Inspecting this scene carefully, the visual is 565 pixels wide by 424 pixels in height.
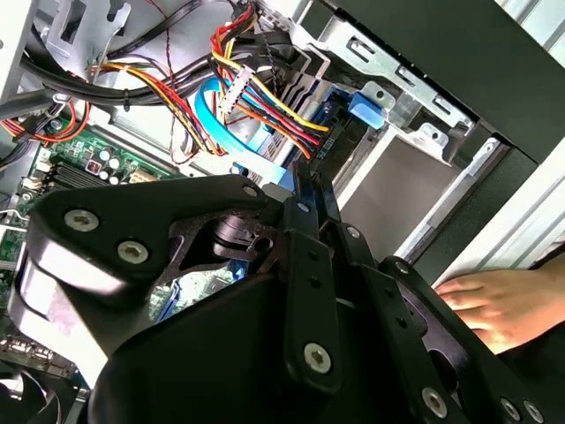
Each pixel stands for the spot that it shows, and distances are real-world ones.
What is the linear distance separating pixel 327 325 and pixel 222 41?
13.8 cm

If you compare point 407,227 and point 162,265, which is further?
point 407,227

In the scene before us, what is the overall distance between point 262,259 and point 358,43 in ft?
0.31

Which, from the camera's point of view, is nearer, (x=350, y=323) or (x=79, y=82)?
(x=350, y=323)

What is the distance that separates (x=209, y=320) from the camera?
71 mm

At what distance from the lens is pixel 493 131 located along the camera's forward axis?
0.16 meters

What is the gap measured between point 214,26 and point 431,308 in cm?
26.0

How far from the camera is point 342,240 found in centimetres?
12.2

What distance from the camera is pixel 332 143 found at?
0.16 m

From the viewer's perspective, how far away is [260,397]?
0.201 ft

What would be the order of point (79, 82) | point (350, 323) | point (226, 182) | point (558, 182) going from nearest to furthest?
point (350, 323), point (226, 182), point (79, 82), point (558, 182)

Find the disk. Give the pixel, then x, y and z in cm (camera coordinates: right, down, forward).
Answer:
(333, 114), at (2.4, -4.5, 16.5)

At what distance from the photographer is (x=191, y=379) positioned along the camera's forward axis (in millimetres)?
58

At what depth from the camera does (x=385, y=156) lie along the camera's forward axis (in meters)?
0.29

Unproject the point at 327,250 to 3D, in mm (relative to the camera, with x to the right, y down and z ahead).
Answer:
(13, 12, 101)

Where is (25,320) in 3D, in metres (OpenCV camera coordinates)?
(-0.057, 0.024, 0.076)

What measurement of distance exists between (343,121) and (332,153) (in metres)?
0.02

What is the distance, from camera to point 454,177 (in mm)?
175
